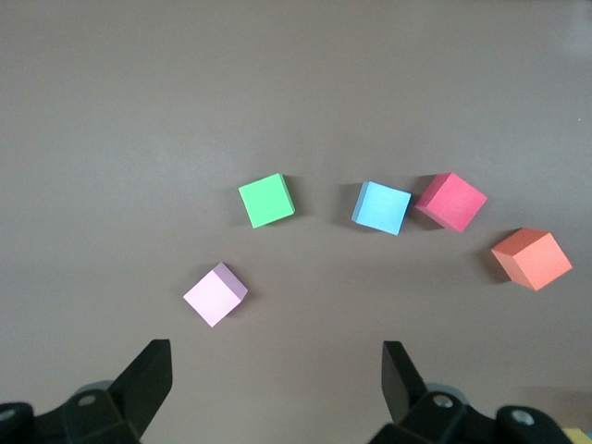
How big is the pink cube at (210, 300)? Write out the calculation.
Physical size: about 7.7 cm
Opposite edges: (197, 313), (235, 277)
Apparent size = sqrt((235 - 197)^2 + (313 - 277)^2) = 52 px
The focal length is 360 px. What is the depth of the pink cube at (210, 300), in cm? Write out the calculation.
Depth = focal length * physical size / apparent size = 360 * 7.7 / 52 = 53.3 cm
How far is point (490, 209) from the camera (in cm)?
54.9
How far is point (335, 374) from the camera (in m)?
0.58
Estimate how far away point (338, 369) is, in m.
0.58
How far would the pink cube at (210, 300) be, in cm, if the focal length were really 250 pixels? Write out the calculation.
Depth = focal length * physical size / apparent size = 250 * 7.7 / 52 = 37.0 cm
